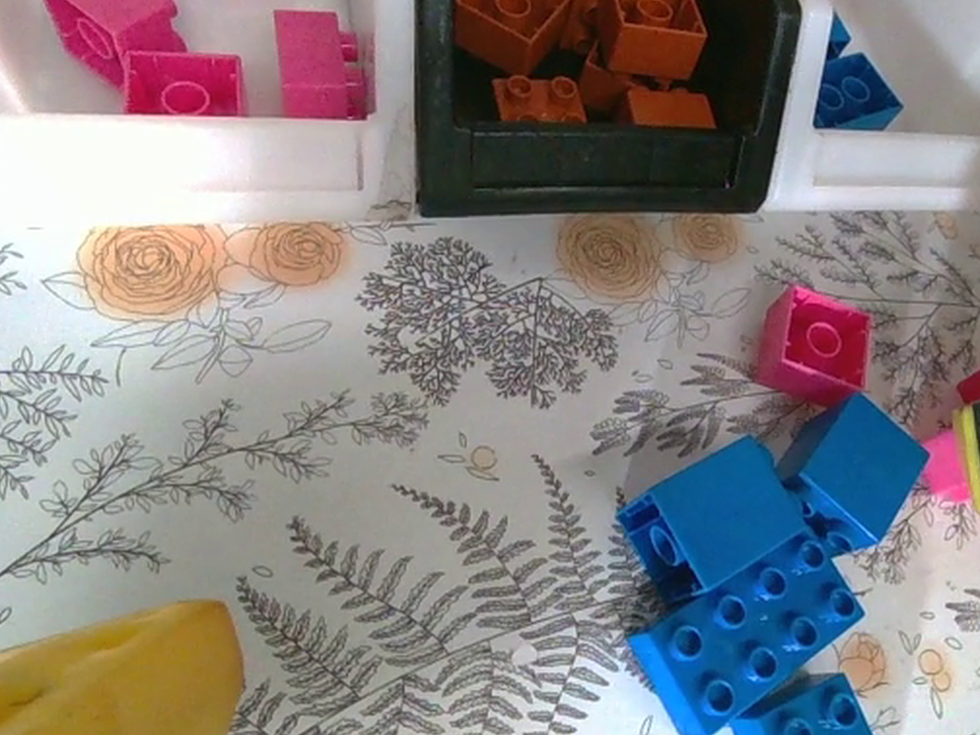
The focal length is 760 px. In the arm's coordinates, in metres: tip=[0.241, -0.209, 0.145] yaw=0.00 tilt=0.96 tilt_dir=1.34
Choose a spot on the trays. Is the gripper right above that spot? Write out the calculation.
Trays: pixel (185, 158)
Going straight down, the gripper lands at: (466, 693)
Offset right in the picture ≈ -0.090 m
Offset up in the picture ≈ 0.125 m
Picture right, in the arm's axes = (cos(yaw), sin(yaw)) = (cos(0.00), sin(0.00)) = (1.000, 0.000)
Picture up, in the arm's axes = (-sin(yaw), cos(yaw)) = (0.000, 1.000)
Move = offset right × picture right + offset up × picture up = -0.090 × (1.000, 0.000) + 0.125 × (0.000, 1.000) = (-0.090, 0.125) m
New position = tip + move = (0.241, -0.209) + (-0.090, 0.125) = (0.151, -0.084) m
Distance to move = √((-0.090)² + 0.125²) = 0.154 m
Lined up (within 0.02 m)? 0.154 ≥ 0.02, so no
